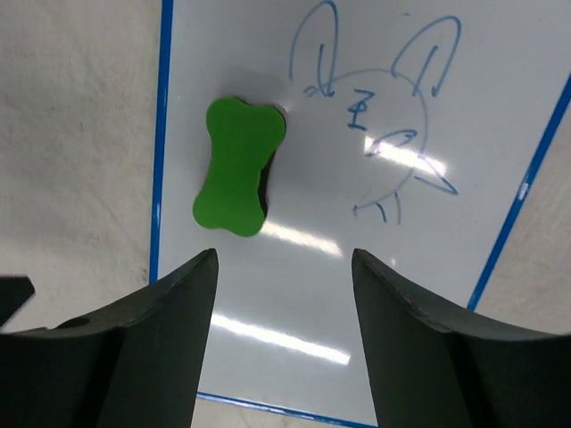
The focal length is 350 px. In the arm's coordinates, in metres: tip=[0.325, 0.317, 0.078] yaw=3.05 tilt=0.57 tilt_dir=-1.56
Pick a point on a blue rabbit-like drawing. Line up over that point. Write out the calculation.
Blue rabbit-like drawing: pixel (411, 140)
Going straight down, the gripper lands at: (292, 211)
Error right in the picture ≈ 0.067 m
Error up in the picture ≈ 0.043 m
Picture right, in the arm's axes = (cos(yaw), sin(yaw)) = (cos(3.05), sin(3.05)) = (-0.996, 0.091)
Picture up, in the arm's axes = (-sin(yaw), cos(yaw)) = (-0.091, -0.996)
Move = error right · picture right + error up · picture up = 0.067 · (-0.996, 0.091) + 0.043 · (-0.091, -0.996) = (-0.071, -0.037) m
Target = tip + move = (0.325, 0.317) + (-0.071, -0.037) = (0.254, 0.280) m
Length of the move = √((-0.071)² + (-0.037)²) = 0.080 m
Lined up before moving (within 0.02 m)? 0.080 ≥ 0.02, so no
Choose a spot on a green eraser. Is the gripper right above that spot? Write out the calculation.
Green eraser: pixel (246, 133)
Going straight down, the gripper lands at: (292, 211)
Error right in the picture ≈ -0.026 m
Error up in the picture ≈ 0.048 m
Picture right, in the arm's axes = (cos(yaw), sin(yaw)) = (cos(3.05), sin(3.05)) = (-0.996, 0.091)
Picture up, in the arm's axes = (-sin(yaw), cos(yaw)) = (-0.091, -0.996)
Move = error right · picture right + error up · picture up = -0.026 · (-0.996, 0.091) + 0.048 · (-0.091, -0.996) = (0.022, -0.050) m
Target = tip + move = (0.325, 0.317) + (0.022, -0.050) = (0.347, 0.267) m
Length of the move = √(0.022² + (-0.050)²) = 0.055 m
Lined up (within 0.02 m)? 0.055 ≥ 0.02, so no
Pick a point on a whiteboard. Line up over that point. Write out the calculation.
Whiteboard: pixel (423, 107)
Going straight down, the gripper lands at: (292, 211)
Error right in the picture ≈ 0.072 m
Error up in the picture ≈ 0.062 m
Picture right, in the arm's axes = (cos(yaw), sin(yaw)) = (cos(3.05), sin(3.05)) = (-0.996, 0.091)
Picture up, in the arm's axes = (-sin(yaw), cos(yaw)) = (-0.091, -0.996)
Move = error right · picture right + error up · picture up = 0.072 · (-0.996, 0.091) + 0.062 · (-0.091, -0.996) = (-0.077, -0.055) m
Target = tip + move = (0.325, 0.317) + (-0.077, -0.055) = (0.248, 0.262) m
Length of the move = √((-0.077)² + (-0.055)²) = 0.095 m
Lined up before moving (within 0.02 m)? 0.095 ≥ 0.02, so no
